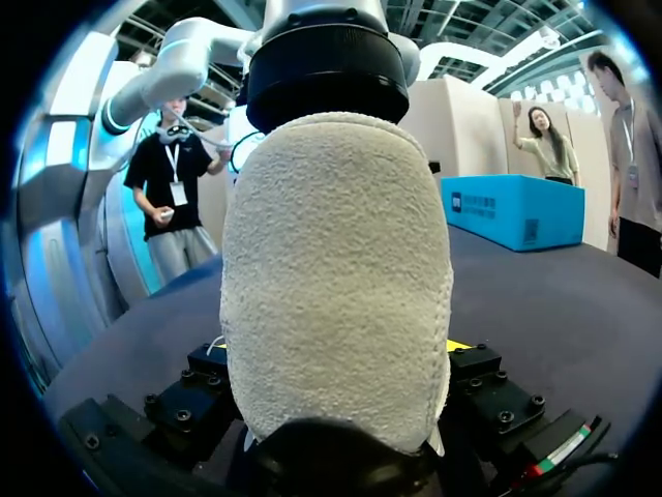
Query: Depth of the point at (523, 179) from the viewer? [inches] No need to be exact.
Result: roughly 11 inches
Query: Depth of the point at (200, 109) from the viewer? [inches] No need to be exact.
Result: roughly 113 inches
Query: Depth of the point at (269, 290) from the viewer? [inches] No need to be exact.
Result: roughly 2 inches
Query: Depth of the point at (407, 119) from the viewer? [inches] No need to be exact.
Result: roughly 59 inches
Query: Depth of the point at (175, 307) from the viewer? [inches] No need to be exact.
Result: roughly 9 inches
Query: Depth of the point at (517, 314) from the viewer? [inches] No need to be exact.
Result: roughly 6 inches
